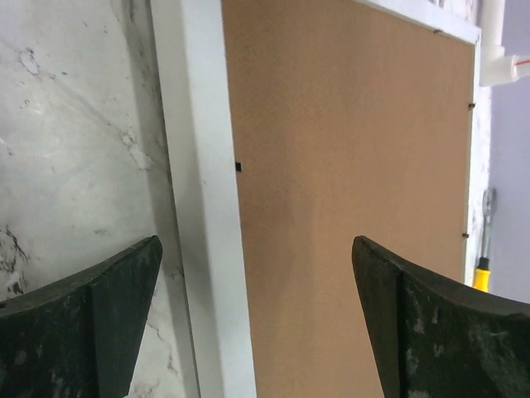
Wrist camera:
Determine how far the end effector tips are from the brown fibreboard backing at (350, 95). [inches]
5.0 inches
